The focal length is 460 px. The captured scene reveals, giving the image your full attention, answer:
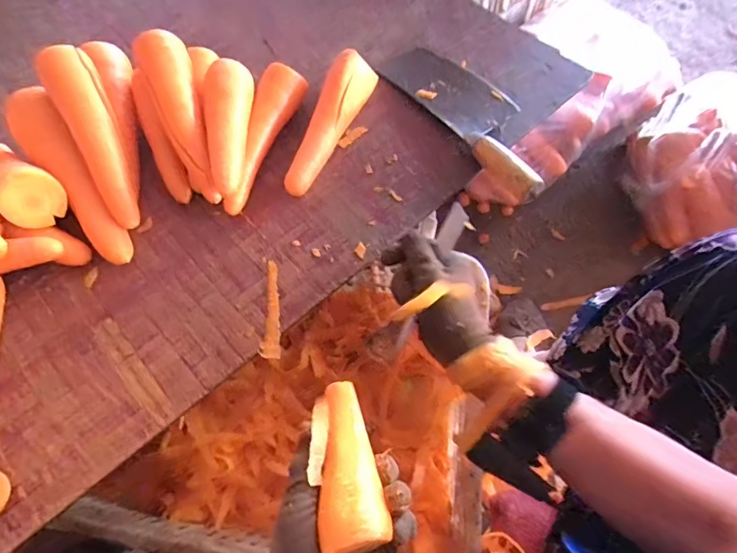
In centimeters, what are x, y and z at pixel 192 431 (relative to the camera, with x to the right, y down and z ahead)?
(-21.4, 18.8, 55.6)

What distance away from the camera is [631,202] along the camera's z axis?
2.683 ft

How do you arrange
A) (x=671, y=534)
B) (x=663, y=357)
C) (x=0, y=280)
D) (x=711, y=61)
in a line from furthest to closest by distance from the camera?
1. (x=711, y=61)
2. (x=0, y=280)
3. (x=663, y=357)
4. (x=671, y=534)

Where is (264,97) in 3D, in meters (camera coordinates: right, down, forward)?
(-0.118, -0.203, 0.520)

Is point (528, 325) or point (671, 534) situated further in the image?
point (528, 325)

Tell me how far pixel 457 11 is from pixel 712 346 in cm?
52.1

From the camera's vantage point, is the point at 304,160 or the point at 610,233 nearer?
the point at 304,160

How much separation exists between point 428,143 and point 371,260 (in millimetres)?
165

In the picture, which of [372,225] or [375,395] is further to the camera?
[375,395]

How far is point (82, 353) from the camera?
44.4 cm

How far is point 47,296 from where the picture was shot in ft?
1.551

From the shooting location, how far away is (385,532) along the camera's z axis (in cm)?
30.9

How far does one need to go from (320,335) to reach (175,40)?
1.321 feet

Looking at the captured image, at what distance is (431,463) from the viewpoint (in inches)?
22.23

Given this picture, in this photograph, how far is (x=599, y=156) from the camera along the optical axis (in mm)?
930

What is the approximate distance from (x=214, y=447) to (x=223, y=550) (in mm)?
113

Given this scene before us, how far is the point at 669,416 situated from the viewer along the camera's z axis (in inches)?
14.95

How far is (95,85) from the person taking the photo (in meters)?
0.484

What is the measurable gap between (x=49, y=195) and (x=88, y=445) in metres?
0.246

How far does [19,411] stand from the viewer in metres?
0.423

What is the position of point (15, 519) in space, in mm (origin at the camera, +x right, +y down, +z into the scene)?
(-296, 203, 383)

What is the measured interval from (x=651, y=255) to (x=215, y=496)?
2.573ft

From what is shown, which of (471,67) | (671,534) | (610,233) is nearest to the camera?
(671,534)
